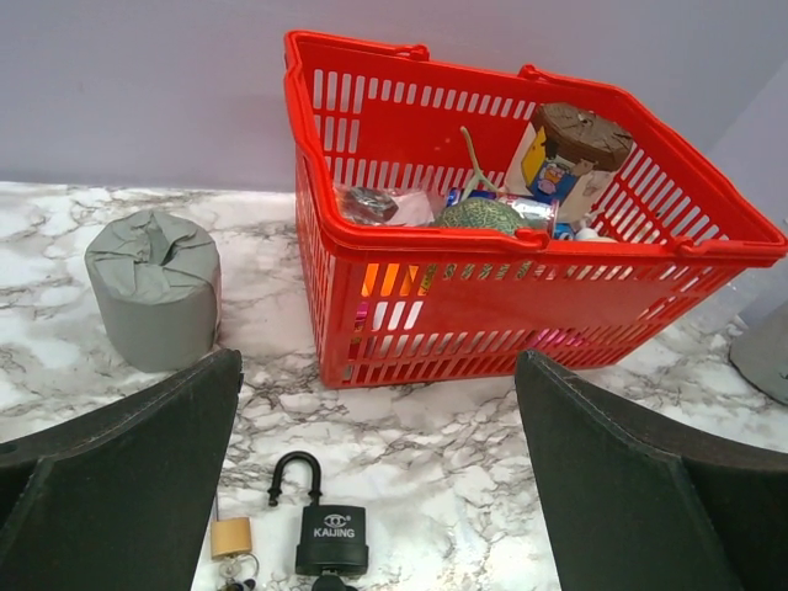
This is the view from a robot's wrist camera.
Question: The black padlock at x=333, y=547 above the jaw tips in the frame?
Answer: no

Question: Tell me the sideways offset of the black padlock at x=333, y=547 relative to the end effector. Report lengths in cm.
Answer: left by 4.4 centimeters

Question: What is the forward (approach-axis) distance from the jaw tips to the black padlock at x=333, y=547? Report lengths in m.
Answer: 0.011 meters

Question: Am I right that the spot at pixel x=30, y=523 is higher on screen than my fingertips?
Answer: no

